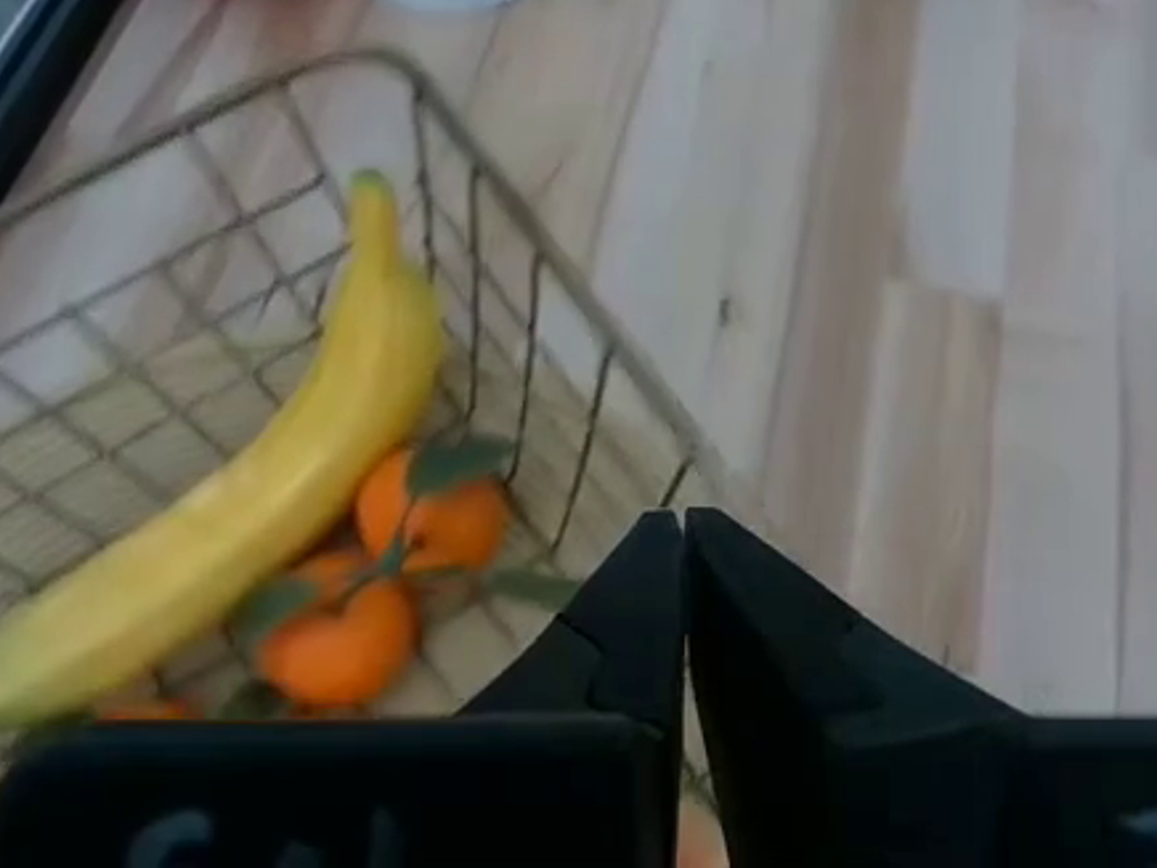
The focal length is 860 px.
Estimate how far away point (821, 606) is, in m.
0.077
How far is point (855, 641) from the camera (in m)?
0.070
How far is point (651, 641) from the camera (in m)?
0.070
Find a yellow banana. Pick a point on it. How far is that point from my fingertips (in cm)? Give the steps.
Where the fingertips would meet: at (679, 549), depth ≈ 11.0 cm
Yellow banana: at (248, 524), depth ≈ 25.2 cm
Ahead = object depth − fingertip depth = 25.2 − 11.0 = 14.2 cm
Right of the fingertips ≈ -11.4 cm
Down from the fingertips ≈ 1.8 cm
Distance = √(ahead² + right² + down²) = √(14.2² + (-11.4)² + 1.8²) = 18.3 cm
